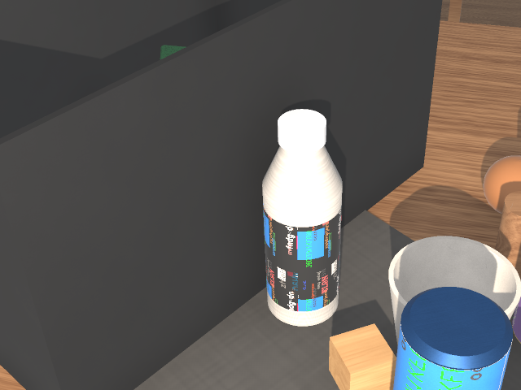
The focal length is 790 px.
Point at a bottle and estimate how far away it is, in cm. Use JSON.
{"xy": [302, 222], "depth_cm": 49.7}
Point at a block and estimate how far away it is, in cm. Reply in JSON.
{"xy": [361, 360], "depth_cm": 49.0}
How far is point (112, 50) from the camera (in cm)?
72.0
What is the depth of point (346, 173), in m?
0.607
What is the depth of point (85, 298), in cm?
44.7
